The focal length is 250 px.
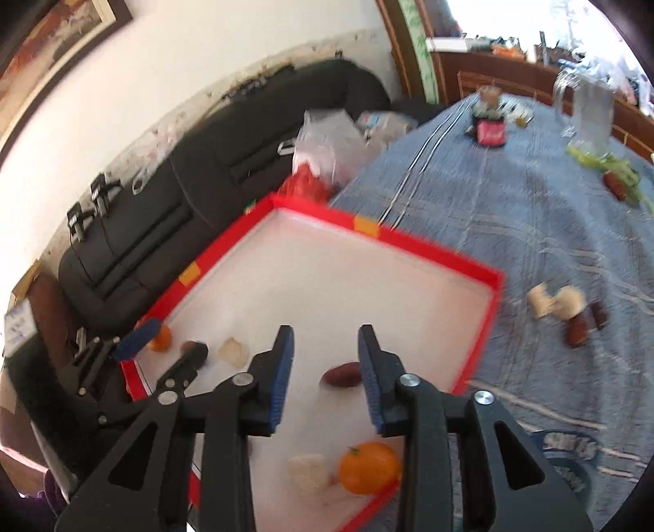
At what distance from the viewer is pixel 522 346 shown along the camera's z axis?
0.13 metres

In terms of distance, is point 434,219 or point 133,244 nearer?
point 434,219

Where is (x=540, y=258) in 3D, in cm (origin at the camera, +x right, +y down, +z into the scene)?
(19.0, -1.0, 16.0)

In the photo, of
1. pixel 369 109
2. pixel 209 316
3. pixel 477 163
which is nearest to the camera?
pixel 209 316

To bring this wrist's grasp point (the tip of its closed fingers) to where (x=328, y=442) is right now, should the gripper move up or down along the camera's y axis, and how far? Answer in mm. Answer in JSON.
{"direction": "down", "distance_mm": 75}

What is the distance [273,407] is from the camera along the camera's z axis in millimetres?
70

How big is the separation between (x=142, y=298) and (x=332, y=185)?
864 millimetres

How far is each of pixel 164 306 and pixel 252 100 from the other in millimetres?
929

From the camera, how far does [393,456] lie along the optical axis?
104 millimetres

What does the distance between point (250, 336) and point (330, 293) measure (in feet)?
0.25

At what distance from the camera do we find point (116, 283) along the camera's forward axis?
78.5 cm

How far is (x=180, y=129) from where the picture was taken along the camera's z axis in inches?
32.03

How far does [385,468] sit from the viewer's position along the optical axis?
97 millimetres

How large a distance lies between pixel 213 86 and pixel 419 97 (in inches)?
43.02

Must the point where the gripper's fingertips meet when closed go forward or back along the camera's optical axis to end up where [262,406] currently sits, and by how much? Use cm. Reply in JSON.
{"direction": "back", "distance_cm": 5.9}

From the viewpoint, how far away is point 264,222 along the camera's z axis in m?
0.29

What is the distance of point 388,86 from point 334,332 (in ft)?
5.11

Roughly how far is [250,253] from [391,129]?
782mm

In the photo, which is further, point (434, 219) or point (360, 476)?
point (434, 219)

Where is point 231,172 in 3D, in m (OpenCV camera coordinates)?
(-0.348, -0.371, 0.857)

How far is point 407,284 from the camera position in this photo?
0.19m

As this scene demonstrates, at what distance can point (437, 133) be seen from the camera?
31.7 cm

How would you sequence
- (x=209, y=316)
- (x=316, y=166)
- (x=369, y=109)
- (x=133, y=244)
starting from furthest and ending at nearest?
1. (x=369, y=109)
2. (x=133, y=244)
3. (x=316, y=166)
4. (x=209, y=316)

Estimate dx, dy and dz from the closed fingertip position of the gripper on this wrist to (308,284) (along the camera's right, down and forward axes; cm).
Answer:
(-1.4, -2.4, 9.3)

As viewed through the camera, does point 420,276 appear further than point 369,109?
No

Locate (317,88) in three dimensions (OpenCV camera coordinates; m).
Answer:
(-0.026, -0.777, 0.875)

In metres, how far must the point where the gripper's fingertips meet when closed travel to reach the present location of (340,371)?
0.04
